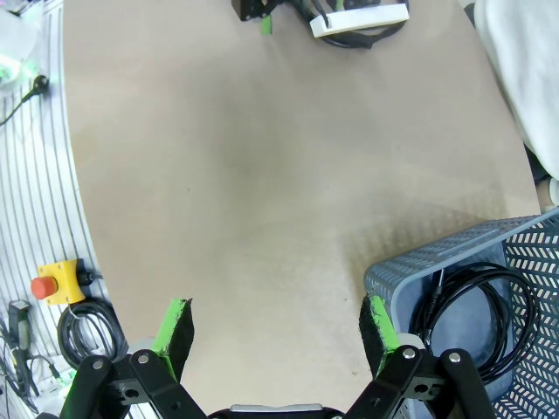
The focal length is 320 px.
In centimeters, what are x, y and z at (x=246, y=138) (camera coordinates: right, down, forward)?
(-3.7, -8.9, 35.1)

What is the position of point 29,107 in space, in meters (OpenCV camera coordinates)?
(-0.537, -0.234, 0.496)

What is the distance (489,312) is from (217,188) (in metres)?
0.389

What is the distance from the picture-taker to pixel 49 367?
453mm

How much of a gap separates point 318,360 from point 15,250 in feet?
2.070

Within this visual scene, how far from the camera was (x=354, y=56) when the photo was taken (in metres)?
0.350

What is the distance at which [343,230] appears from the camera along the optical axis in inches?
13.81

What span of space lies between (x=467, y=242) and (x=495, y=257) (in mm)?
128

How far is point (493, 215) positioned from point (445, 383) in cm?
36.0

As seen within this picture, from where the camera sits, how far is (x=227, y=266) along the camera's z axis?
35.2 centimetres

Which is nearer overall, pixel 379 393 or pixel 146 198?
pixel 379 393

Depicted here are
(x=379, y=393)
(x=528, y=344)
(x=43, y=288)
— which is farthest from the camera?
(x=43, y=288)

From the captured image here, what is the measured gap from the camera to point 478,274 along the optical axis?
0.311m

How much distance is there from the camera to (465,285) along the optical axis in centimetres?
30.7

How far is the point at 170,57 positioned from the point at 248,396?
44.1 centimetres

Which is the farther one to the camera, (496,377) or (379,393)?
(496,377)

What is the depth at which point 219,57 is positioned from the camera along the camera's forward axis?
0.350 metres

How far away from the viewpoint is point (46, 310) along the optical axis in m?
0.500

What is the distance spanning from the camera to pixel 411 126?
350mm

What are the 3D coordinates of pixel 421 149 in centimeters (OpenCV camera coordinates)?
(17.1, -8.1, 35.0)

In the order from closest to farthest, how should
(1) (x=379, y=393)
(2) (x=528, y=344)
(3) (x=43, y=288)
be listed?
(1) (x=379, y=393) → (2) (x=528, y=344) → (3) (x=43, y=288)

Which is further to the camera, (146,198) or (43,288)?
(43,288)

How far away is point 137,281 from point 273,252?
0.171 meters
